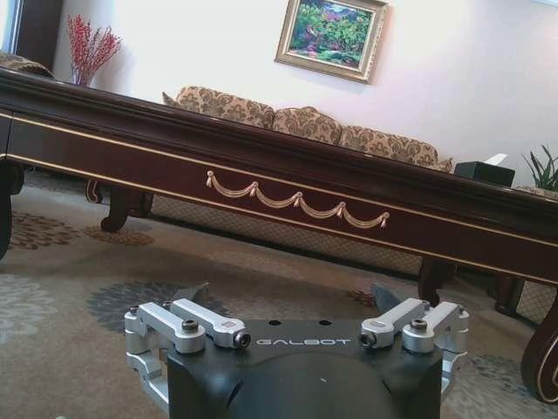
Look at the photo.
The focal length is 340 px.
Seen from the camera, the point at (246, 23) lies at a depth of 2.78 m.
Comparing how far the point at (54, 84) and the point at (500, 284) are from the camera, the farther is the point at (500, 284).
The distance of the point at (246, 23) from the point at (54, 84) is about 2.39 m.
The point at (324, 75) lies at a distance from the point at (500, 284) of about 1.99 m.
